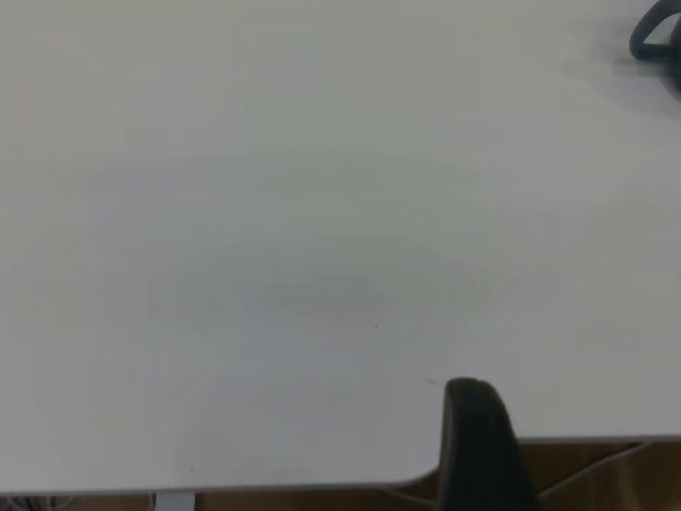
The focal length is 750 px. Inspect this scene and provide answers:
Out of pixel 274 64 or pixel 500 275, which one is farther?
pixel 274 64

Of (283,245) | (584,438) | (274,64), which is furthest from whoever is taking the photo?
(274,64)

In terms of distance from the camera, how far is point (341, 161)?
540 mm

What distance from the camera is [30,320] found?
48.3 cm

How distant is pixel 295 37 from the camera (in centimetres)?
58.5

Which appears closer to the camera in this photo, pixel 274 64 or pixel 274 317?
pixel 274 317

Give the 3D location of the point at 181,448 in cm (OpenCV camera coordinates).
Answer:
(-9.5, 11.6, 45.3)

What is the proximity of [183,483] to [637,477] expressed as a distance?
951 millimetres

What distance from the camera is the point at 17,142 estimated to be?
536mm

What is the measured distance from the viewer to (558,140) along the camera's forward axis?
554 millimetres

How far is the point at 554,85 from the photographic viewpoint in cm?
57.4

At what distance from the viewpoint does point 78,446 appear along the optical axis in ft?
1.482

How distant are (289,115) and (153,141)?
3.92 inches

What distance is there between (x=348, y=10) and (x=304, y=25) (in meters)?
0.038

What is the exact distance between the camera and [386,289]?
0.501 metres

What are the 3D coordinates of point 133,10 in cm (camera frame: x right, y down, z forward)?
(-16.0, -19.0, 59.0)

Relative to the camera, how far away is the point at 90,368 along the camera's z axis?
47.1 cm

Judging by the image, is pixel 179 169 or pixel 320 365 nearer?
pixel 320 365

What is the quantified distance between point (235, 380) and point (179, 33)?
0.278m

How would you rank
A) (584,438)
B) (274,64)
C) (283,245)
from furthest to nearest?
1. (274,64)
2. (283,245)
3. (584,438)

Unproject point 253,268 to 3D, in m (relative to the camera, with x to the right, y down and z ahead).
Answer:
(-0.058, 0.009, 0.503)

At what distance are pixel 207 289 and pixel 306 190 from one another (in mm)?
99

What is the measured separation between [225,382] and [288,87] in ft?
0.749
